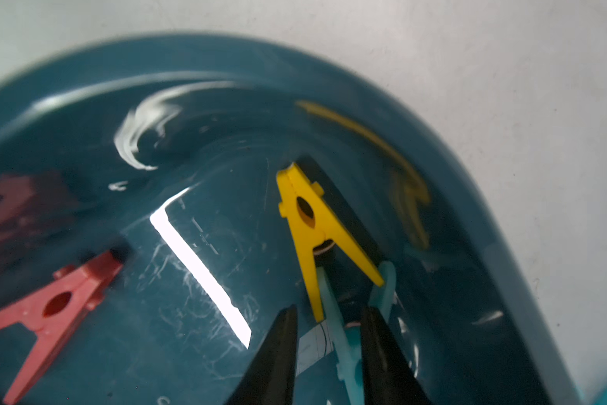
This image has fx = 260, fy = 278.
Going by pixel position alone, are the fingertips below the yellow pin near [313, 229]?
Yes.
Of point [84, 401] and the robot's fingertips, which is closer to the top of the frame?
The robot's fingertips.
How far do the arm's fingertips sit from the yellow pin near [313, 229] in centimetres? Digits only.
3
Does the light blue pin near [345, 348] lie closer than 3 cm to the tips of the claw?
Yes.
